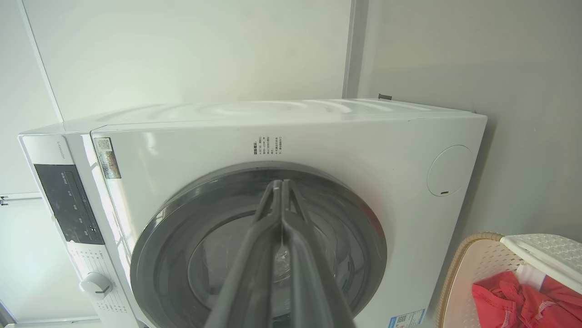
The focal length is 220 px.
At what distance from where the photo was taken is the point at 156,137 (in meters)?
0.288

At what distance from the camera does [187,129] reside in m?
0.288

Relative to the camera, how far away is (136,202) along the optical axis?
0.316 metres

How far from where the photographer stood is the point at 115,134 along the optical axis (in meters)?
0.281

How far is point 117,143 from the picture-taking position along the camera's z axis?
0.286 metres

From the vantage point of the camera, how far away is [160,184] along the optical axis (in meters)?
0.309

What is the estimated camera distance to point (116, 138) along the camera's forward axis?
28.4 cm

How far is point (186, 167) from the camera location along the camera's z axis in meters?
0.305

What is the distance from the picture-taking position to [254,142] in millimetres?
307

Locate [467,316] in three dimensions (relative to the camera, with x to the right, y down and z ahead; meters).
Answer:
(0.303, 0.261, 0.362)

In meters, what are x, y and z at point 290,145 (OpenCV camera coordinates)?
(0.001, -0.024, 0.314)
